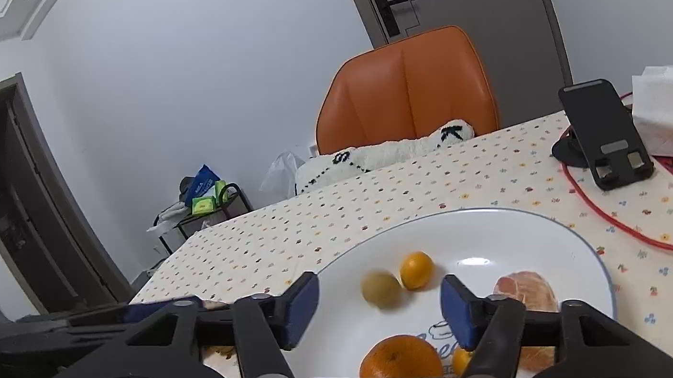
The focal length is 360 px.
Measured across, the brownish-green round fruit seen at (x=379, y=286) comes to 3 cm.
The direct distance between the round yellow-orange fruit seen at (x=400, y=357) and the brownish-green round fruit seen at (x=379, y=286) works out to 8 cm.
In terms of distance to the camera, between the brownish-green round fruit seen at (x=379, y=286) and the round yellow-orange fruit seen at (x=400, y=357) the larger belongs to the brownish-green round fruit.
